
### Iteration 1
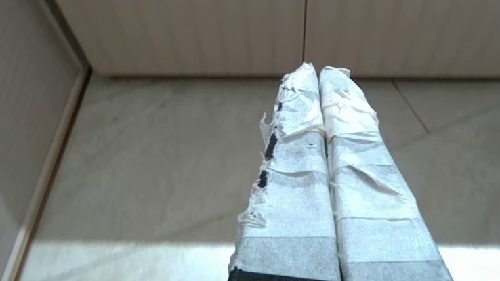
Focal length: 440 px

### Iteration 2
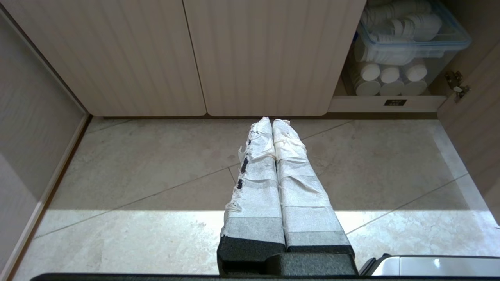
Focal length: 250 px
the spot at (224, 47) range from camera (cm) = 69.0
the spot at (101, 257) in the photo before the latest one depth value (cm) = 78.8
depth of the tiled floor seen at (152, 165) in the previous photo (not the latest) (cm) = 87.7
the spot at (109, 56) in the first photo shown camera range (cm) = 88.7
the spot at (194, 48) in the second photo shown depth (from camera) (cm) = 69.2
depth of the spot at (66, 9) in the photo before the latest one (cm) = 78.0
